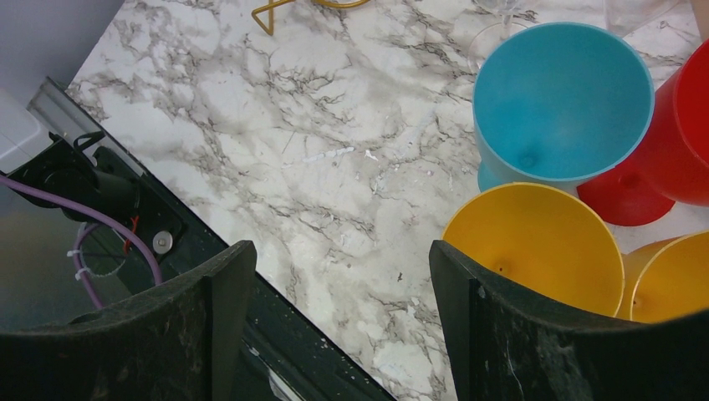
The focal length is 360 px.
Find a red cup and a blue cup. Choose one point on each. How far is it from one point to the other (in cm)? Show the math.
Red cup: pixel (677, 134), depth ≈ 16.2 cm
Blue cup: pixel (560, 100), depth ≈ 23.4 cm
Gap in the image plane ≈ 3.8 cm
Depth gap = 23.4 - 16.2 = 7.2 cm
Straight-line distance = √(gap in the image plane² + depth gap²) = √(3.8² + 7.2²) = 8.1 cm
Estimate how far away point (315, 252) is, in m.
0.38
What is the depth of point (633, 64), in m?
0.17
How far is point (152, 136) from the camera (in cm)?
48.6
